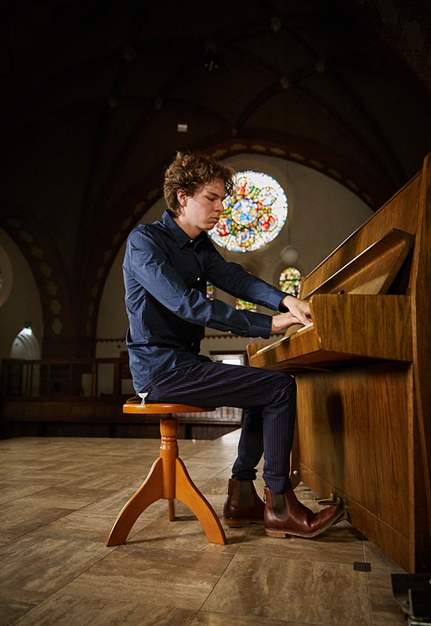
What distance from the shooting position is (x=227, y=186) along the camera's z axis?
227cm

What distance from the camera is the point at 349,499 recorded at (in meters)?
2.05

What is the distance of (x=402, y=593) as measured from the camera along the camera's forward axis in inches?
46.9

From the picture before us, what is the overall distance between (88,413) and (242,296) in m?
6.44

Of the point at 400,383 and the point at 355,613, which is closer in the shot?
the point at 355,613

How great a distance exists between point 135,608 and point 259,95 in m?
11.1

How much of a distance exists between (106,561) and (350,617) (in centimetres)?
85

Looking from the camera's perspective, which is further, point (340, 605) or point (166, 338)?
point (166, 338)

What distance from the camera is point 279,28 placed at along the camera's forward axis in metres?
8.74

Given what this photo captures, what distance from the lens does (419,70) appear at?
262 inches

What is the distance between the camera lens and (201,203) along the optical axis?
82.1 inches

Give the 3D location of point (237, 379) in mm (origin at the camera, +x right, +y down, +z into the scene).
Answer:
(80, 245, 1809)

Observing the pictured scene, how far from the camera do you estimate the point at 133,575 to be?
154 cm

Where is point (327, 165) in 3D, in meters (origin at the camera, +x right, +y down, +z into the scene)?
(2.70, -3.57, 11.83)

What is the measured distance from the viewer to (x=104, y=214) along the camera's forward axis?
12.0 meters

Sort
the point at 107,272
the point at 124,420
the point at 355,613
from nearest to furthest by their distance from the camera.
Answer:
the point at 355,613
the point at 124,420
the point at 107,272

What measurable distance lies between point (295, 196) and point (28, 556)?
1187 centimetres

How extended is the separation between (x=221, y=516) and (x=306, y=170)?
11607mm

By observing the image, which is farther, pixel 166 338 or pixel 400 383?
pixel 166 338

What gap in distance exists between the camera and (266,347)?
8.34ft

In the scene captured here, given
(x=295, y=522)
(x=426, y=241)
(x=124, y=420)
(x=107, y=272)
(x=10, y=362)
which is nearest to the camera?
(x=426, y=241)

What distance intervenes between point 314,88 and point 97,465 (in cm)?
910

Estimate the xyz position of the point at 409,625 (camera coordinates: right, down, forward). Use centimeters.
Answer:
(45, 73, 114)
